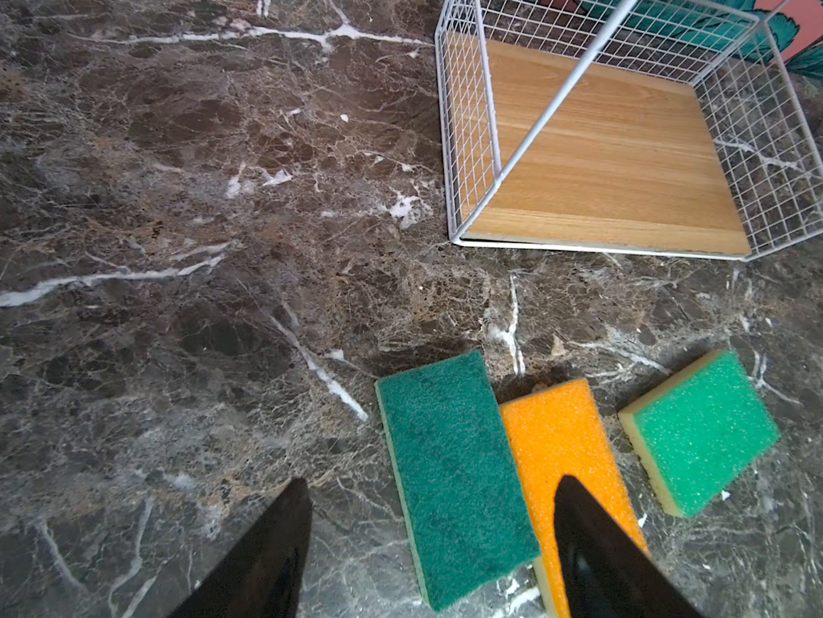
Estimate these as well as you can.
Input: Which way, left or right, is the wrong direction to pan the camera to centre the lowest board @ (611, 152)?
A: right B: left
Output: B
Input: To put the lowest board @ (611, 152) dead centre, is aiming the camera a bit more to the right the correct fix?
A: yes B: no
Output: A
